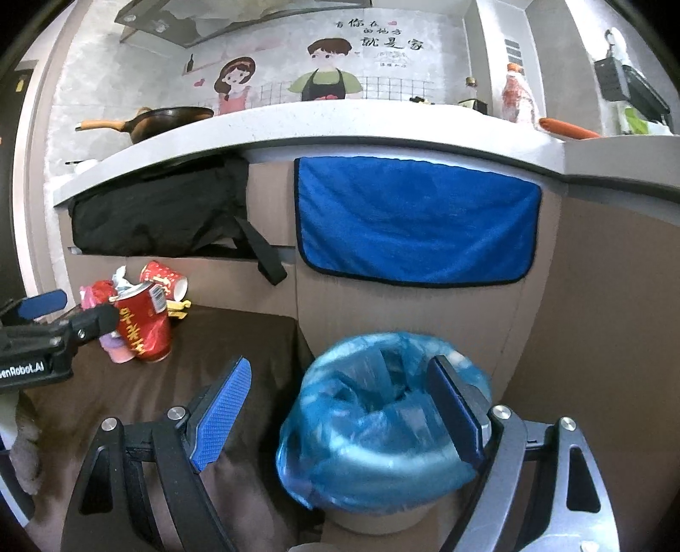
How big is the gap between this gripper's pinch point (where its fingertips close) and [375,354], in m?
0.22

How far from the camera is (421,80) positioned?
0.67 m

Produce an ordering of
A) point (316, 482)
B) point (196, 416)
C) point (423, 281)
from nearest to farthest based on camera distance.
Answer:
point (196, 416)
point (316, 482)
point (423, 281)

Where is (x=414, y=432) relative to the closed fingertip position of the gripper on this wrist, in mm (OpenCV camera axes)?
(71, 101, 85)

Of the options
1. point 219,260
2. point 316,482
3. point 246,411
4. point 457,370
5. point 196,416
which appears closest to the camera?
point 196,416

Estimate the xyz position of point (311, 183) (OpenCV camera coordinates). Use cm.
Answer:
(-3.6, -14.2, 33.4)

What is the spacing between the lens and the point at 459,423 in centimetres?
7.5

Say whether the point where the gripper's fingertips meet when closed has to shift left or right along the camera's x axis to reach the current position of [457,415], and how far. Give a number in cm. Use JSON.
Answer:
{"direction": "right", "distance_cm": 4.1}

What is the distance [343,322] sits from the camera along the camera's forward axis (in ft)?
1.37

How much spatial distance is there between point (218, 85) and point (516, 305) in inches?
49.95

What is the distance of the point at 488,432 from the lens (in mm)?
62

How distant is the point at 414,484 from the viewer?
0.18 metres

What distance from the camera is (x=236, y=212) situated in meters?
0.37

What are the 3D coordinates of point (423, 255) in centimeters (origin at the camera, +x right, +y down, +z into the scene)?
(11.8, -4.4, 34.5)

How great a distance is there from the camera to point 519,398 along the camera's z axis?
361 mm

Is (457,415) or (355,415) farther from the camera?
(355,415)

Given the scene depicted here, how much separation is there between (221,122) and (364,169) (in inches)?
9.03

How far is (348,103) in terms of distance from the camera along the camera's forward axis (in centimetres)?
27.6

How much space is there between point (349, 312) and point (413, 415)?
0.21 m

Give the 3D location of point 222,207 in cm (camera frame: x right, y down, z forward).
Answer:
(-18.3, -12.6, 37.1)

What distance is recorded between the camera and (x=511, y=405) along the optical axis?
38.3cm

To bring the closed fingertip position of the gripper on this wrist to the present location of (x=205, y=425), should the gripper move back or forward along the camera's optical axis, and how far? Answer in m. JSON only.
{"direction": "back", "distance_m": 0.062}

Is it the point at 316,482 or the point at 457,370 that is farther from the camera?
the point at 457,370

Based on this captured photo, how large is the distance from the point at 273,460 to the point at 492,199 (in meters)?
0.43

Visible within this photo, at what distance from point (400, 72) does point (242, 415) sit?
1049 mm

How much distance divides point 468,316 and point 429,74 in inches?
33.92

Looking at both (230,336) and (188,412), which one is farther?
(230,336)
